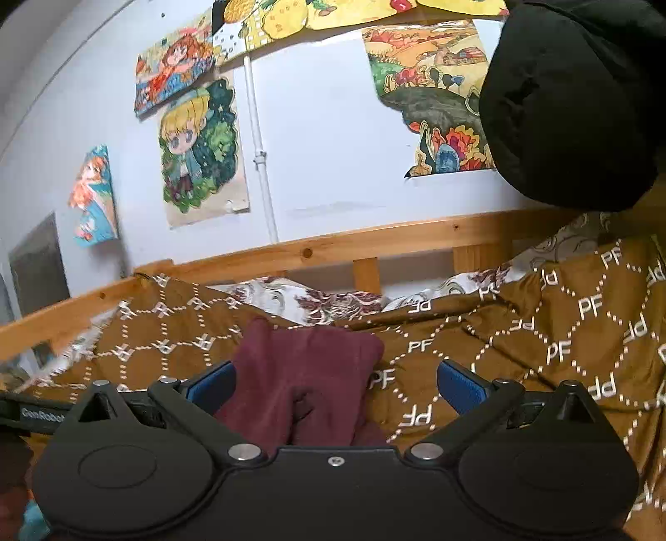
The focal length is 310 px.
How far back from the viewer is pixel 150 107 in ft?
2.253

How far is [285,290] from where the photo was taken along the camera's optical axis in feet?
2.015

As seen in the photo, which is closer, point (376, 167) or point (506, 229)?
point (506, 229)

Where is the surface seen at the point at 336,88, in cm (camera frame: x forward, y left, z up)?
(58.3, 0.5, 43.8)

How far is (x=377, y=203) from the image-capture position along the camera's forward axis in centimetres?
62.9

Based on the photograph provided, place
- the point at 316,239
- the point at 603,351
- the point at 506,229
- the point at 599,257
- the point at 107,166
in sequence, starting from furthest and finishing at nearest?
the point at 107,166 → the point at 316,239 → the point at 506,229 → the point at 599,257 → the point at 603,351

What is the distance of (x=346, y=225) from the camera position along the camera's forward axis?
25.77 inches

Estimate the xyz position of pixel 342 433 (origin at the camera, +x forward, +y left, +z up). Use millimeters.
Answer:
(263, -3, -133)

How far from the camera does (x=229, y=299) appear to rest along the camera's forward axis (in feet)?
1.841

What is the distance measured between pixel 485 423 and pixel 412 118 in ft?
2.112

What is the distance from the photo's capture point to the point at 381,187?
2.032 feet

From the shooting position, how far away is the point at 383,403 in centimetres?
32.9

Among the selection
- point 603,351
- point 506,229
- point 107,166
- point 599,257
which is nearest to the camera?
point 603,351

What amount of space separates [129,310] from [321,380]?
0.395 metres

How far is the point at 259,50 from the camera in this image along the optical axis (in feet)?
1.929

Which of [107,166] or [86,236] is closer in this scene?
[86,236]

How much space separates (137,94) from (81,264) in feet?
2.270

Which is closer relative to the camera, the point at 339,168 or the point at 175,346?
the point at 175,346

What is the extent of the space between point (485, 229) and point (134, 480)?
1.950 ft

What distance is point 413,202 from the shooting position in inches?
24.08

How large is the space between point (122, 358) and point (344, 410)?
37.4 cm

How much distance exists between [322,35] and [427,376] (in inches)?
28.92

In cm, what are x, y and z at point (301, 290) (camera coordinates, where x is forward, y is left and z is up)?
(61.6, 7.5, -0.5)
